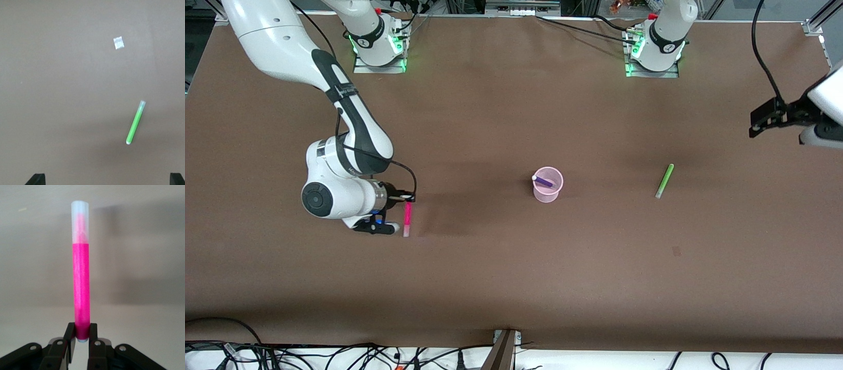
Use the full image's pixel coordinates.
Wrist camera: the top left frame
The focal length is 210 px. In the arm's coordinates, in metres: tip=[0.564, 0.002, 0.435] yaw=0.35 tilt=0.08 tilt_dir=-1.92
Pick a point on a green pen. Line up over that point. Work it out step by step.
Green pen: at (135, 122)
Spot straight below the gripper: (125, 97)
Offset right in the image ≈ 0.027 m
Offset up in the image ≈ -0.071 m
Image right, in the arm's axes = (cos(yaw), sin(yaw)) = (cos(0.35), sin(0.35)) = (0.939, 0.343)
Image up, in the arm's axes = (-sin(yaw), cos(yaw)) = (-0.343, 0.939)
Move = offset right × image right + offset up × image up = 0.027 × (0.939, 0.343) + (-0.071) × (-0.343, 0.939) = (0.050, -0.057) m
Goal = tip + move = (0.564, 0.002) + (0.050, -0.057) = (0.614, -0.055) m
Distance to move = √(0.050² + (-0.057)²) = 0.076 m
Lined up to begin with (within 0.02 m)? 0.076 ≥ 0.02, so no
